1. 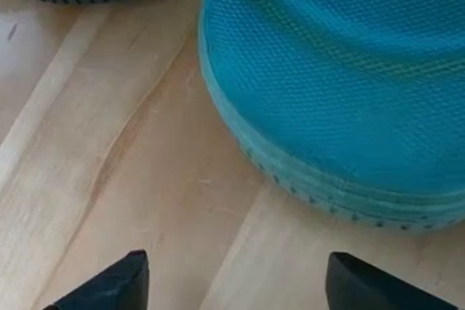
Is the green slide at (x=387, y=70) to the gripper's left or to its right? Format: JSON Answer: {"value": "right"}
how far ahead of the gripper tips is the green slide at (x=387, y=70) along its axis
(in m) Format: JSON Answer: {"value_m": 0.016}
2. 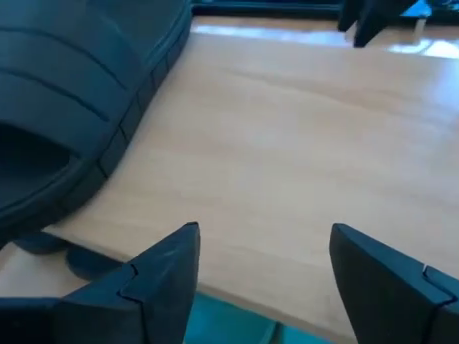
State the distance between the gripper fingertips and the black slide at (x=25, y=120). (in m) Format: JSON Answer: {"value_m": 0.114}
